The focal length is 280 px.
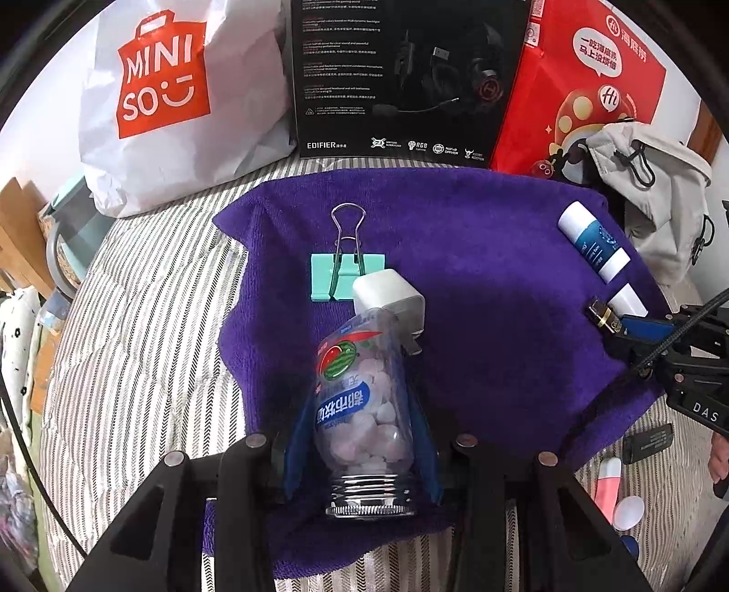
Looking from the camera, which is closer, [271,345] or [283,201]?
[271,345]

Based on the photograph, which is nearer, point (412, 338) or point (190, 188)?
point (412, 338)

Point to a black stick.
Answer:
[649, 441]

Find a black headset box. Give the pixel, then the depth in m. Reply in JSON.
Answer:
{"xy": [401, 78], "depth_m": 0.181}

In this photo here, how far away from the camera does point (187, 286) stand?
0.171 metres

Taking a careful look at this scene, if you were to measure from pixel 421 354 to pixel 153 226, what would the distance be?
0.265 metres

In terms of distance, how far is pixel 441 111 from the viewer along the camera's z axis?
0.209 m

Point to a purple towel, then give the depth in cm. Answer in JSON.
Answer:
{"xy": [492, 292], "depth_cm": 16.8}

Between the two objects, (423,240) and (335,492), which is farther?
(423,240)

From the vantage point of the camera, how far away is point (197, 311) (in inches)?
6.36

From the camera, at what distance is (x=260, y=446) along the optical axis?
0.073 meters

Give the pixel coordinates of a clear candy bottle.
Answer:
[361, 409]

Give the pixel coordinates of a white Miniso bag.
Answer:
(168, 99)

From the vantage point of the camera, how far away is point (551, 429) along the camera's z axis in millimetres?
122

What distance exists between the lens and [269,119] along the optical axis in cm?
19.9

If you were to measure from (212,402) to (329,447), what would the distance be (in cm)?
8.2

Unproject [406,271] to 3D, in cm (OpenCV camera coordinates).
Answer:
(2.9, -2.8, 17.3)

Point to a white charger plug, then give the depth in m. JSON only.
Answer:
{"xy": [389, 302], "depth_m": 0.127}

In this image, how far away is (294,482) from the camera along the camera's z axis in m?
0.071

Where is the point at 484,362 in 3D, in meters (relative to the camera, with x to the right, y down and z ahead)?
(0.069, 0.026, 0.143)

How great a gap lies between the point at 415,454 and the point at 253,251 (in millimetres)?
124

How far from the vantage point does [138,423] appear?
0.120m

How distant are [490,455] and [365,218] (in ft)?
0.548
